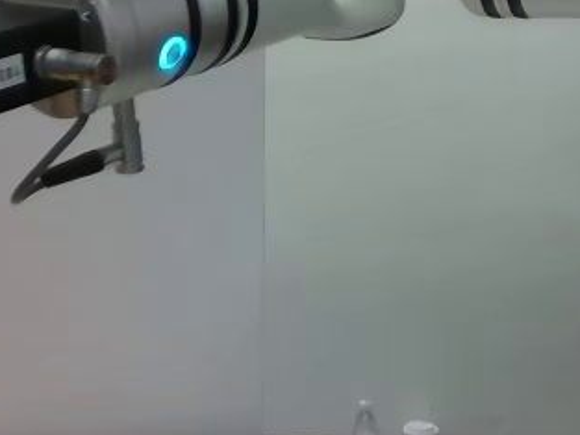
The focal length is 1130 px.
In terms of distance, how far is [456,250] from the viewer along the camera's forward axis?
2691 mm

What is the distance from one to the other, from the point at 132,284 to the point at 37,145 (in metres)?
0.117

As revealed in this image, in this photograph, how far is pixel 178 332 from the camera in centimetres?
80.0

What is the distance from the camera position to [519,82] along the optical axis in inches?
101.99

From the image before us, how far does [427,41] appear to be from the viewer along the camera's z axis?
8.445ft

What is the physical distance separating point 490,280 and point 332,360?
1.405 feet

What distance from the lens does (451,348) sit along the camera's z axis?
2.751 m

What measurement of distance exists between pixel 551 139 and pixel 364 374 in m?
0.726

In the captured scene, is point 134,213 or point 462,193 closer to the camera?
point 134,213

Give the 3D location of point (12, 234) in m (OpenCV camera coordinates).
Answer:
(-0.194, 0.012, 0.790)

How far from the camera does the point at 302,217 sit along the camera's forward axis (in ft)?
8.811

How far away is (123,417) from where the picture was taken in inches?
31.92

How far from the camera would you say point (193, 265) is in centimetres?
79.3

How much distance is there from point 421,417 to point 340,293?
375mm

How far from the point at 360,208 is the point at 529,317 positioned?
48.7 cm

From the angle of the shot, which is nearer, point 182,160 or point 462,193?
point 182,160

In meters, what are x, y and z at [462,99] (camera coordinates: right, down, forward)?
(0.399, -0.275, 2.602)

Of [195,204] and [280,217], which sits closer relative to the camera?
[195,204]

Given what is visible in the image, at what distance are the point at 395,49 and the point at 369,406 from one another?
876 millimetres

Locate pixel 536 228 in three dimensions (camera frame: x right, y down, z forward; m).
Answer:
(0.582, 0.026, 2.670)

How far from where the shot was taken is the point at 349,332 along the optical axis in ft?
9.019
